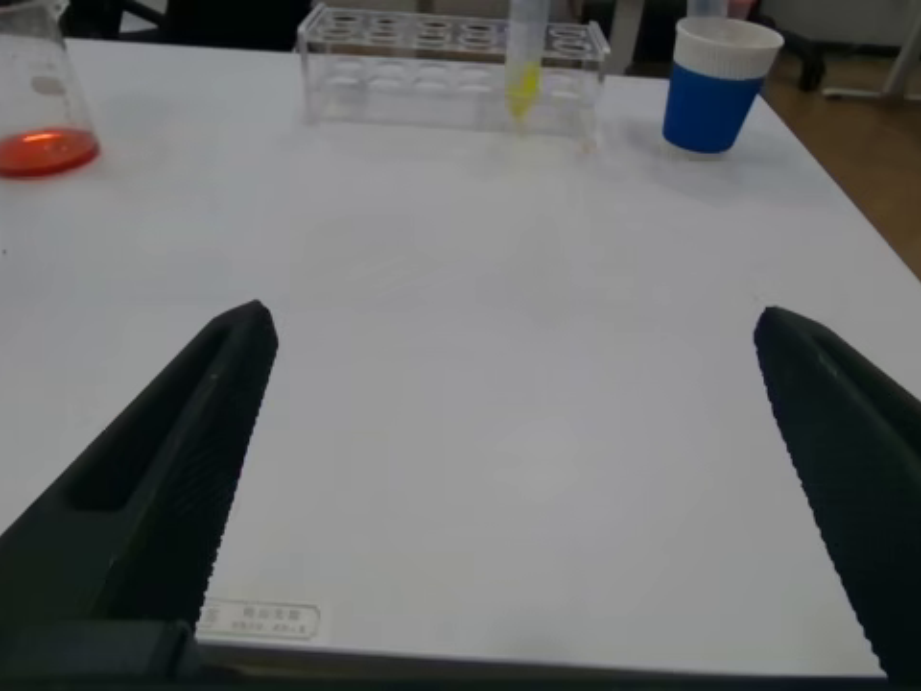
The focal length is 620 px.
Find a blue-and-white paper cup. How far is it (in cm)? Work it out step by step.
Pixel: (728, 48)
Edges: (672, 79), (759, 92)
Size in the image = sqrt((759 - 672)**2 + (92 - 79)**2) = 88 px
Physical size ~ 6.4 cm
Depth = focal length * physical size / size in the image = 620 * 6.4 / 88 = 45.1 cm
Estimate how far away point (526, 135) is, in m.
0.519
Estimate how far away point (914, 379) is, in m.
0.329
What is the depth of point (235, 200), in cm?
42.1
